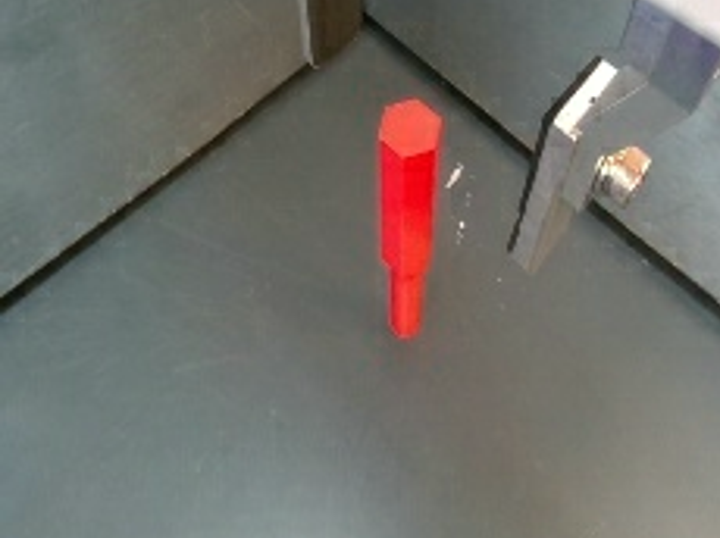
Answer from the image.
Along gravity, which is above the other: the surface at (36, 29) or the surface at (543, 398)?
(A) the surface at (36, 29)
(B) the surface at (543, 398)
(A)
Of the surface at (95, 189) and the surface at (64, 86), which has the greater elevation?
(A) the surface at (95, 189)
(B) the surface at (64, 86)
(B)
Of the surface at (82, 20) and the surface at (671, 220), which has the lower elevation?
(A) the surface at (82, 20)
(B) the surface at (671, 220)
(B)
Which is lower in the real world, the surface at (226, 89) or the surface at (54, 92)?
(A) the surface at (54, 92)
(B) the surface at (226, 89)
(B)
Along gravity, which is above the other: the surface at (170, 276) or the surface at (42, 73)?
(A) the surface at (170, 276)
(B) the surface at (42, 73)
(B)
